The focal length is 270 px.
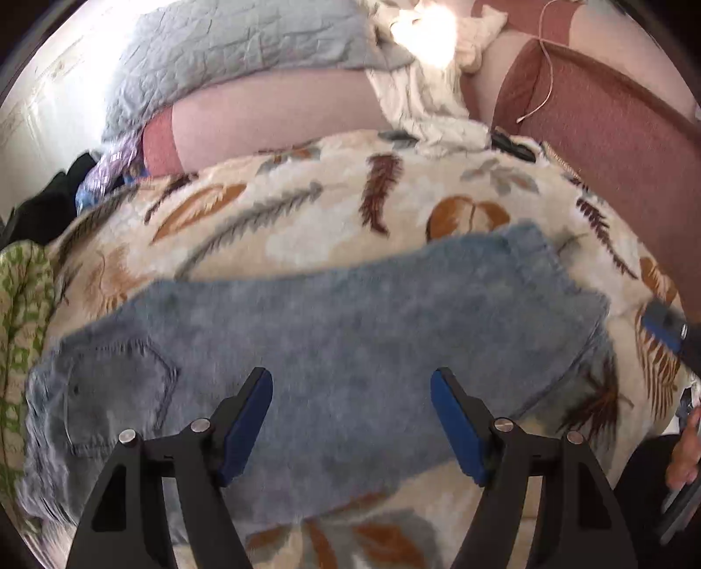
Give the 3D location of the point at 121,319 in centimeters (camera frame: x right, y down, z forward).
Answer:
(-23.6, 1.8, 20.4)

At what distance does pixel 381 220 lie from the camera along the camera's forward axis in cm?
31.0

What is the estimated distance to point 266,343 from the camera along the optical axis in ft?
0.660

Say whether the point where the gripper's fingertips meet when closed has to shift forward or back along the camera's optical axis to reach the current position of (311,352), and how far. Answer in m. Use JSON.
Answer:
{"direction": "forward", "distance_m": 0.065}

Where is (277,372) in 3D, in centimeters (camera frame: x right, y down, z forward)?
(-5.2, 5.1, 18.6)

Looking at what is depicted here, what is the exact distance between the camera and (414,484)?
0.145m

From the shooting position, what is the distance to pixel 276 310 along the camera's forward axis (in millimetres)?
222

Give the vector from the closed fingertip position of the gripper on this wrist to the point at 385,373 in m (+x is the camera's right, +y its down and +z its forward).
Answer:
(0.026, 0.015, 0.054)

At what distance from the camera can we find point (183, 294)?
229 mm

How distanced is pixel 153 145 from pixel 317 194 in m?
0.402

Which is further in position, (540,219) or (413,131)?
(413,131)

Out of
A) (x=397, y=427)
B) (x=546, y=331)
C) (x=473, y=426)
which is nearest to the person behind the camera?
(x=473, y=426)

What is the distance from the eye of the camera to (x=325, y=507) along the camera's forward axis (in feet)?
0.433

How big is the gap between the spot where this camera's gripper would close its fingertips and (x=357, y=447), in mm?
64

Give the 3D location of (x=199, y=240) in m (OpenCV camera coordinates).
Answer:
(-0.194, -0.080, 0.302)

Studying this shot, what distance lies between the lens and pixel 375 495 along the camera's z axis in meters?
0.142

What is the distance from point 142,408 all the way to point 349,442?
0.166 meters

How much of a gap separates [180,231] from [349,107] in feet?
1.286

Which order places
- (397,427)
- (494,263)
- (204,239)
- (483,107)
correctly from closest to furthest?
(397,427) < (494,263) < (204,239) < (483,107)

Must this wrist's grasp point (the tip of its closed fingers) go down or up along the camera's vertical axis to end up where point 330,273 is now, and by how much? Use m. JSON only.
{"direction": "up", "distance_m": 0.060}

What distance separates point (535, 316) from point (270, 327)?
0.779 ft

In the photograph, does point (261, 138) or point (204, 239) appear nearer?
point (204, 239)

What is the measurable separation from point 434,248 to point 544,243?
141 millimetres

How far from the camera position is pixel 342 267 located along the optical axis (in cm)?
24.5

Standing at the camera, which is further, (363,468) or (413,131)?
(413,131)

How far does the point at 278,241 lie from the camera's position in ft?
0.961

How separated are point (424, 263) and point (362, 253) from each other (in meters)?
0.068
